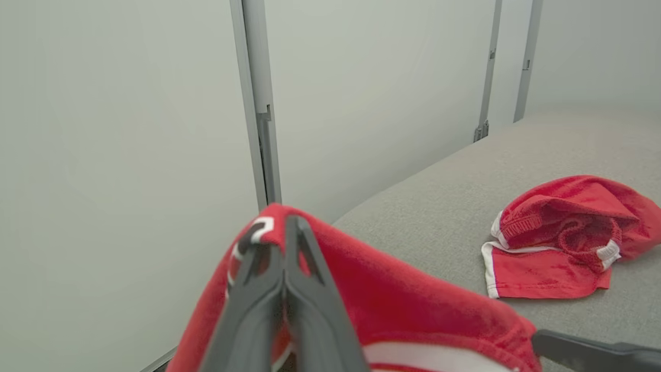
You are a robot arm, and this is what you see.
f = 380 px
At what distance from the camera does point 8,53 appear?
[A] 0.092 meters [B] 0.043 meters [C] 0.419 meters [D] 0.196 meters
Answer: [C] 0.419 meters
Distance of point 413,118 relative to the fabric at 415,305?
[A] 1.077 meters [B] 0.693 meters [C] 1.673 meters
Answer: [A] 1.077 meters
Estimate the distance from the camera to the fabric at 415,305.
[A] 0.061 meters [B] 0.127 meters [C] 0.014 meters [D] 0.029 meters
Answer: [B] 0.127 meters
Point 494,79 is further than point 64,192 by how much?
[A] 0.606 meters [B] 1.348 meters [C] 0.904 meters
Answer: [C] 0.904 meters
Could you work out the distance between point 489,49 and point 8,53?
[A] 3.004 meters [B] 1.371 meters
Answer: [B] 1.371 meters
